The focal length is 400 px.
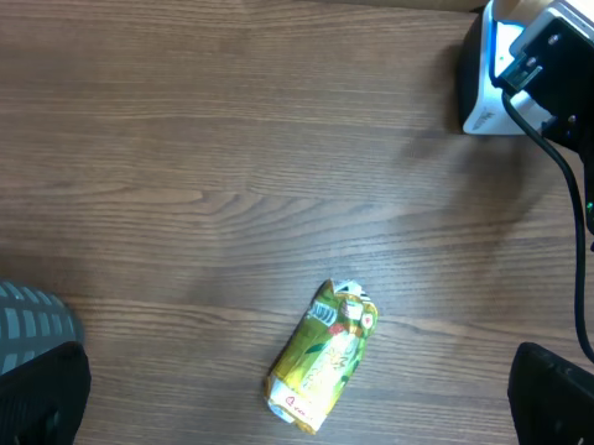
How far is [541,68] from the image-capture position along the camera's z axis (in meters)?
0.297

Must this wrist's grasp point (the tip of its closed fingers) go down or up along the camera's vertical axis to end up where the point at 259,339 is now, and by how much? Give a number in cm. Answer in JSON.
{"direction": "down", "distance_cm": 8.5}

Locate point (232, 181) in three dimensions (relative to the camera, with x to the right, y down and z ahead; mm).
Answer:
(-72, -46, 443)

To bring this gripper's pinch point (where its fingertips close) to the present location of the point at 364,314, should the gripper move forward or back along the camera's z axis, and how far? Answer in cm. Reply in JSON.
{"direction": "forward", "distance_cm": 27.2}

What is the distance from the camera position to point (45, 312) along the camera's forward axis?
0.339 m

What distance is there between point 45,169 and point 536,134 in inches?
19.53

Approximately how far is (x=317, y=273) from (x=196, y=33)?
32.1 cm

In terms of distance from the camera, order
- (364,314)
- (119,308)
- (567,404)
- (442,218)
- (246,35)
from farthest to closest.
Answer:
1. (246,35)
2. (442,218)
3. (119,308)
4. (364,314)
5. (567,404)

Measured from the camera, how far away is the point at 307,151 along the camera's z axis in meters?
0.453

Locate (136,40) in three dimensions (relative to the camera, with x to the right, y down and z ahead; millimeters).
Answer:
(-193, -219, 479)

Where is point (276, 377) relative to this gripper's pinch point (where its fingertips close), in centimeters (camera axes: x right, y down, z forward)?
(-1.7, 10.8, 27.0)

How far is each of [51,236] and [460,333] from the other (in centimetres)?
44.3

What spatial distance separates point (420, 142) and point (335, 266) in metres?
0.172

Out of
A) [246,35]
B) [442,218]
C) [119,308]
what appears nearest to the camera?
[119,308]

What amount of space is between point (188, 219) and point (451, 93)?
1.099 feet

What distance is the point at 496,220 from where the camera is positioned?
0.440 metres

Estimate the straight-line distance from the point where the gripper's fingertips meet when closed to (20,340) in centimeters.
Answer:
28.1

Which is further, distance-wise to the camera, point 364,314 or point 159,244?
point 159,244

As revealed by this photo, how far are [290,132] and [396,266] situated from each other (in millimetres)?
189

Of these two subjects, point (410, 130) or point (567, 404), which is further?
point (410, 130)

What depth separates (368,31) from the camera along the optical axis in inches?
19.19

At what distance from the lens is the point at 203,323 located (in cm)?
40.9

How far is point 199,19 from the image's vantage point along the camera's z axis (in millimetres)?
486

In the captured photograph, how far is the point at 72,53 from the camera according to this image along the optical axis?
47.3 centimetres

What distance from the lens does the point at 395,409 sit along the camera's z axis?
39.6 centimetres

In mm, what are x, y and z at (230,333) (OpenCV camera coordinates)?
(-68, 113, 408)
